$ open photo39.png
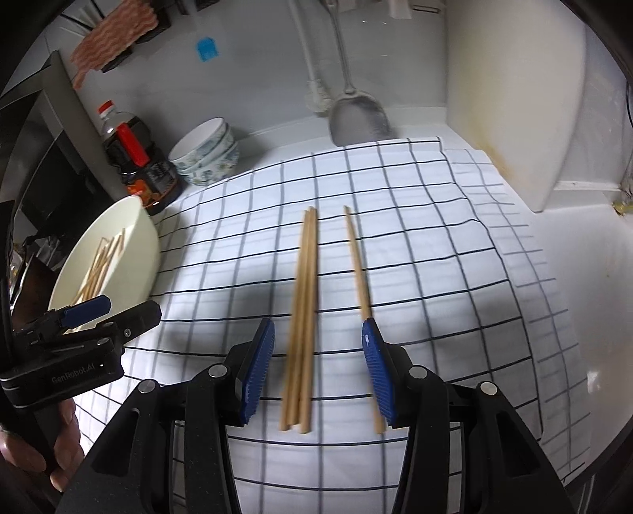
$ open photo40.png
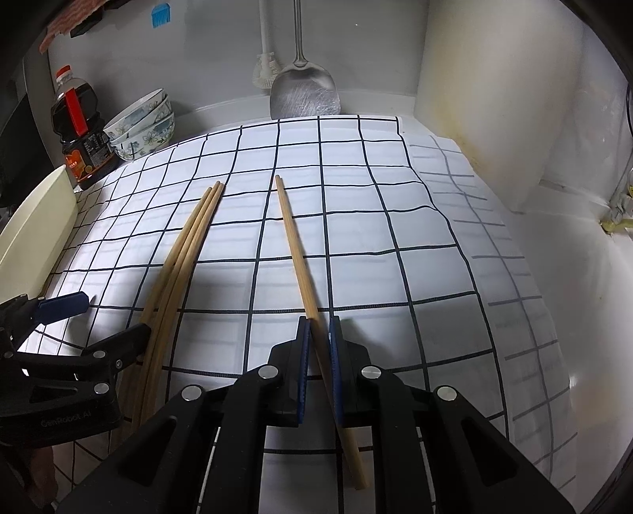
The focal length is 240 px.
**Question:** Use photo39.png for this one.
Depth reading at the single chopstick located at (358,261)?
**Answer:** 23.9 cm.

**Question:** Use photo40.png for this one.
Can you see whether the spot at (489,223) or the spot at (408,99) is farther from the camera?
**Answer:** The spot at (408,99).

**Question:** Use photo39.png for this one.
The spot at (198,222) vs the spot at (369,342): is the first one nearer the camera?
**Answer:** No.

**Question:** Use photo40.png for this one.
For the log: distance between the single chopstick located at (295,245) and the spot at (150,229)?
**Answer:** 14.4 cm.

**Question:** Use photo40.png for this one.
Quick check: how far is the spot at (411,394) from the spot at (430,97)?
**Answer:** 40.2 cm.

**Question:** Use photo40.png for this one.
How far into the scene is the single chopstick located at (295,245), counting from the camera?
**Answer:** 16.2 cm.

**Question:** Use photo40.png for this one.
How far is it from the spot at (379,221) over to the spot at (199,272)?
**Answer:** 13.4 cm.

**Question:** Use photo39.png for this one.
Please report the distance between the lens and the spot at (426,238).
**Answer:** 23.3 cm.

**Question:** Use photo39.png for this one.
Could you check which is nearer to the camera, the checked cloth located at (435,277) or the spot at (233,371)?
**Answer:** The spot at (233,371).

